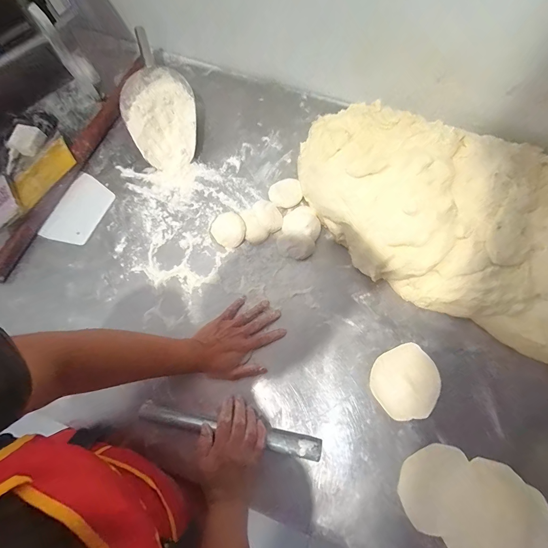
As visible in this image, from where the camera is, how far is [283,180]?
0.618 m

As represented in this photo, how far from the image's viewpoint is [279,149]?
0.652m

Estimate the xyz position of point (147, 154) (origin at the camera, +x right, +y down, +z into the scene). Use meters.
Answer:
(-0.256, -0.242, 0.621)

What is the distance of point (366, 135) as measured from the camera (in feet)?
1.748

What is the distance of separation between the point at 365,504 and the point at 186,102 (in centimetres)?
78.6

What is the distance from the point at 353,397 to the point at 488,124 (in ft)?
1.863

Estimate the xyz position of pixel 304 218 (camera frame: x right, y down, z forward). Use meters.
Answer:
(0.058, -0.105, 0.582)

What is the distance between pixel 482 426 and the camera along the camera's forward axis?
19.62 inches

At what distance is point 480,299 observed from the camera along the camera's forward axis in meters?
0.475

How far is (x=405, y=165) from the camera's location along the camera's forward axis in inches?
19.43

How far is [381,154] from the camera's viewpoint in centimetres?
51.1

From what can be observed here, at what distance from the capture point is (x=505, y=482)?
0.466 m

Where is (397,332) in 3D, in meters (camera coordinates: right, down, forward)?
(0.218, 0.103, 0.542)

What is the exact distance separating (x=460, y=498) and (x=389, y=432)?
0.130 metres

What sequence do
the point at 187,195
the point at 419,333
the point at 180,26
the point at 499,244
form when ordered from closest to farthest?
the point at 499,244, the point at 419,333, the point at 187,195, the point at 180,26

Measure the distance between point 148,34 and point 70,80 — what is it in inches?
7.77

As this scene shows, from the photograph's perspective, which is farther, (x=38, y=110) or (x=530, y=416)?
(x=38, y=110)

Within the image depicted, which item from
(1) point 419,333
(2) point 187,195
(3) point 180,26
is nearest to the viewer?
(1) point 419,333

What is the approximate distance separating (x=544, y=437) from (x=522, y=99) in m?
0.580

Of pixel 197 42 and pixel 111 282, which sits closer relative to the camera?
pixel 111 282

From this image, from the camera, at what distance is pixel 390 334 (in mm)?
541

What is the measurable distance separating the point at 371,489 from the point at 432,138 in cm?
57.5

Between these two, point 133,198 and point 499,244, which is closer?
point 499,244
